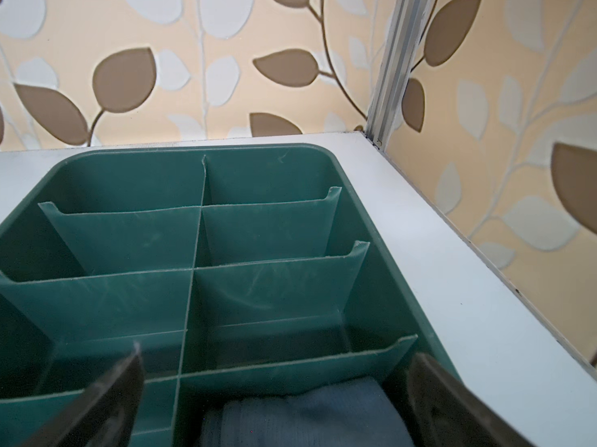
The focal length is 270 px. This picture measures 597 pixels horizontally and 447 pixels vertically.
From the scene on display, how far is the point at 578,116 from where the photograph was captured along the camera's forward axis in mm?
265

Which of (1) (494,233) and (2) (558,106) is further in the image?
(1) (494,233)

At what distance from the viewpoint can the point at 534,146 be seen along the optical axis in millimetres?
302

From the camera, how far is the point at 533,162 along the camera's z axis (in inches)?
11.96

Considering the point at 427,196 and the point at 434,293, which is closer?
the point at 434,293

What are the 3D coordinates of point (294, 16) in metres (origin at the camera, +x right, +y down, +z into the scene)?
(-0.008, -0.288, 0.397)

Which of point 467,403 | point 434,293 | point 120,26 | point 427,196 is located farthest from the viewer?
point 427,196

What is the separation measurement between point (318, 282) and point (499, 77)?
1.052 ft

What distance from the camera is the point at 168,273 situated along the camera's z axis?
0.519 ft

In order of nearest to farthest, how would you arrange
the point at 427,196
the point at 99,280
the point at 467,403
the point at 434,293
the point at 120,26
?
1. the point at 467,403
2. the point at 99,280
3. the point at 434,293
4. the point at 120,26
5. the point at 427,196

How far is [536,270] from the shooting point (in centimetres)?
31.2

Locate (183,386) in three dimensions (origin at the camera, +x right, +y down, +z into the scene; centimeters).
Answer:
(-5.2, 6.9, 12.0)

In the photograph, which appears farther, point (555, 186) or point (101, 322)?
point (555, 186)

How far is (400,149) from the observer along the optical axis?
0.509 m

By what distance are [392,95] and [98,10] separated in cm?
45.7

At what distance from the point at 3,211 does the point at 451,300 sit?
0.473 m

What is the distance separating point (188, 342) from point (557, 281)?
1.148ft

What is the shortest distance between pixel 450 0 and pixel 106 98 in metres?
0.510

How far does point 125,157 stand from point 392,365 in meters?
0.246

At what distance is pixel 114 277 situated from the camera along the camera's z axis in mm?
154

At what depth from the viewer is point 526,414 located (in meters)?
0.191

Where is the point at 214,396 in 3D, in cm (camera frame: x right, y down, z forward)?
(-4.2, 8.1, 13.4)

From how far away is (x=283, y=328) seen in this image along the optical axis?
21.0 centimetres
